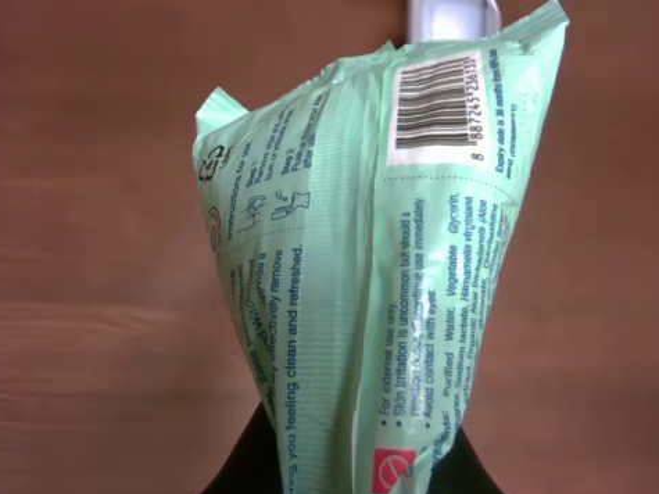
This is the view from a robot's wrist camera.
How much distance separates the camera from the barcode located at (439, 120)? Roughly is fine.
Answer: 3 inches
